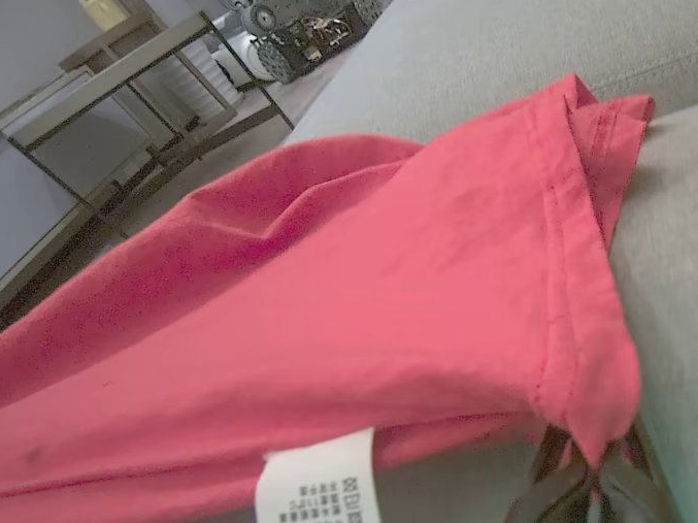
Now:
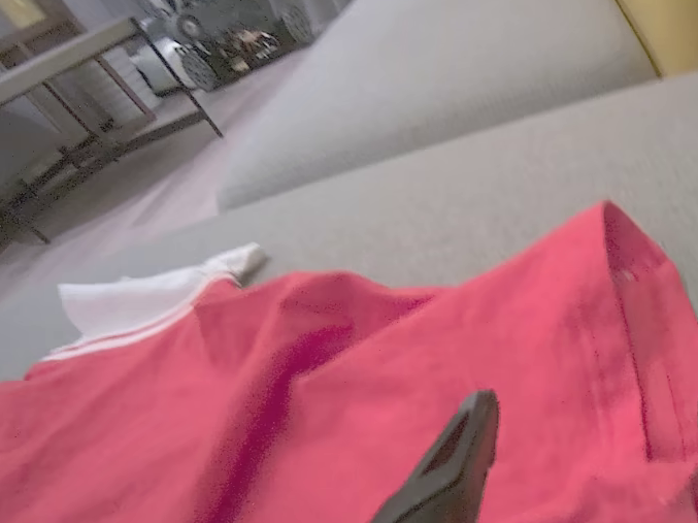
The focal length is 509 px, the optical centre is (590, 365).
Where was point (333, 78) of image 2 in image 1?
[385, 67]
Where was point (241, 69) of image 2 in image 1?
[315, 58]
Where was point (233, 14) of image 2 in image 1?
[305, 2]
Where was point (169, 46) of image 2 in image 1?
[246, 40]
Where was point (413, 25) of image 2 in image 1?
out of view
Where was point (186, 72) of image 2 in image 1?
[262, 65]
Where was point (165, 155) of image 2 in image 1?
[244, 150]
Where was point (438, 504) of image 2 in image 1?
on the gripper
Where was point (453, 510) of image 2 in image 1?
on the gripper
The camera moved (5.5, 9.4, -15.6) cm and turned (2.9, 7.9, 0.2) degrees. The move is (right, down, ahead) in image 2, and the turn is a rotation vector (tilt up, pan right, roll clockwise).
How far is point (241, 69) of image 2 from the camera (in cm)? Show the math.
Match in image 1: (315, 58)
Lens distortion: too large to triangulate
Estimated depth ≈ 263.9 cm
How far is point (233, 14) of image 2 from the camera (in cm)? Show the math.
Match in image 1: (305, 2)
Lens distortion: too large to triangulate
Estimated depth ≈ 259.1 cm
